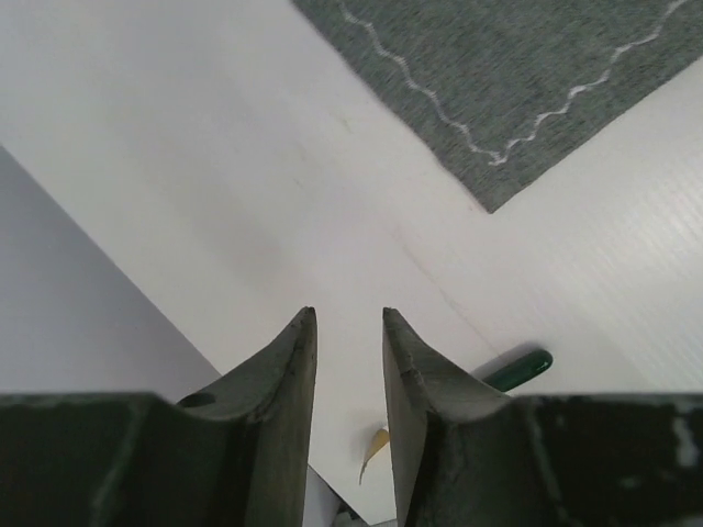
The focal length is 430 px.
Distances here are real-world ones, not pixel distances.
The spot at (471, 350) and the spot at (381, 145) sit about 0.137m from each other.
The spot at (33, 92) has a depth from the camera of 0.324m.
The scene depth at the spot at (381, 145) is 0.234m.
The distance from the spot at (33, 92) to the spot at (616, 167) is 0.399m.
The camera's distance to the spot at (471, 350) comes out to 0.268m.
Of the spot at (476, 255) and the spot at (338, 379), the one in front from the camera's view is the spot at (476, 255).
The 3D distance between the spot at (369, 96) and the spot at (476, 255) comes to 0.104m.
